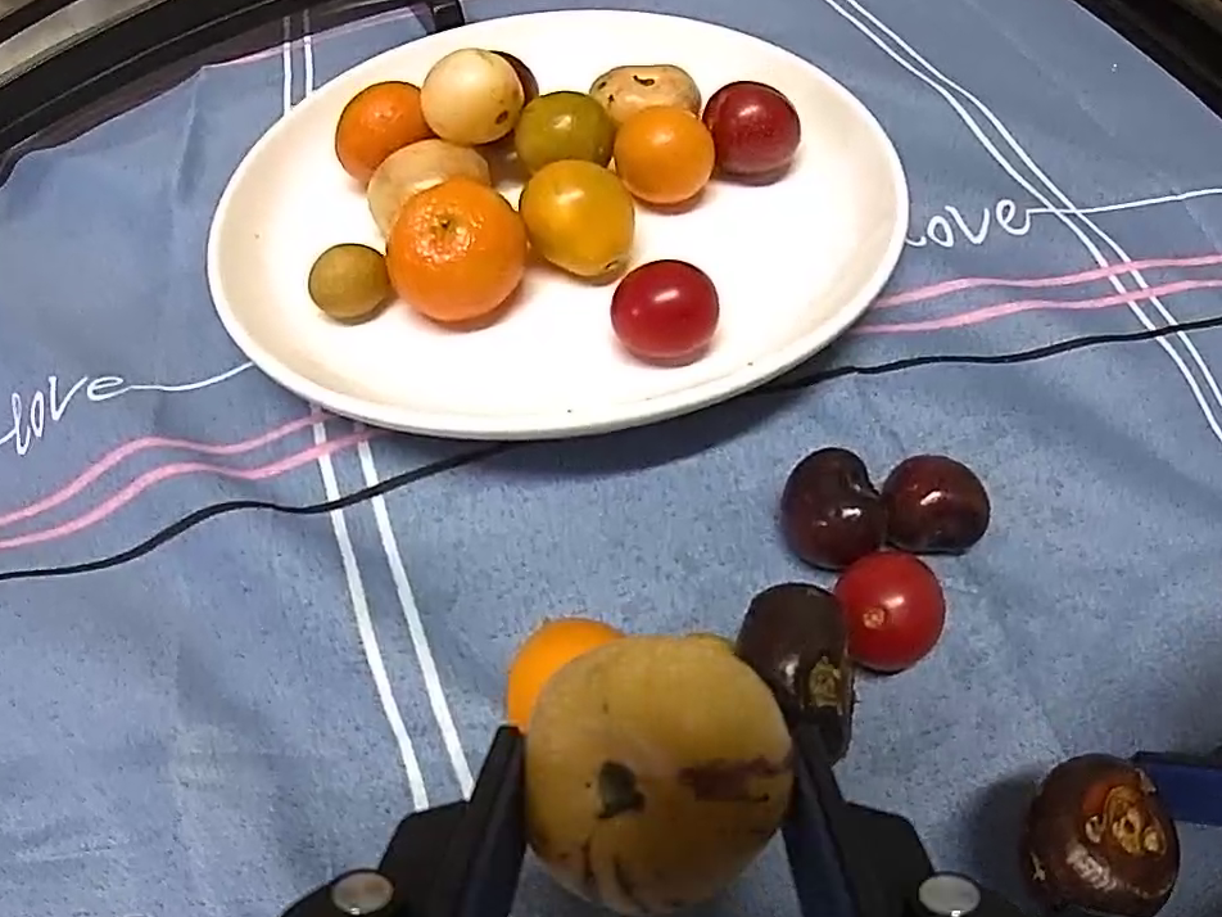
Would the red tomato seen at (891, 595) survive a crop that discards the right half of the image?
no

If someone viewed this photo upside down, would the orange fruit seen at (456, 242) look higher than the red tomato seen at (891, 595) to them?
no

To retreat from the white plate seen at (797, 253), should a gripper at the image's centre head right or left in the picture?
left

Which way should the white plate seen at (797, 253) slide to reach the farther side edge of the photo, right or left?
left

